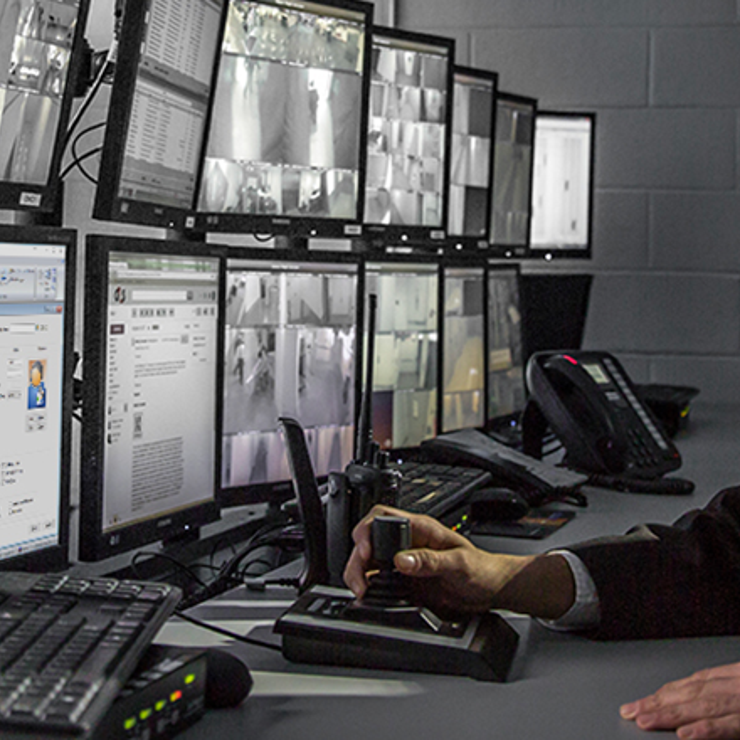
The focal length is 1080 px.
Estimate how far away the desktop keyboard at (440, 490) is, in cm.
162.8
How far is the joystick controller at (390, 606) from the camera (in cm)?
103.5
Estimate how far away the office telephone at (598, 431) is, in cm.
218.8
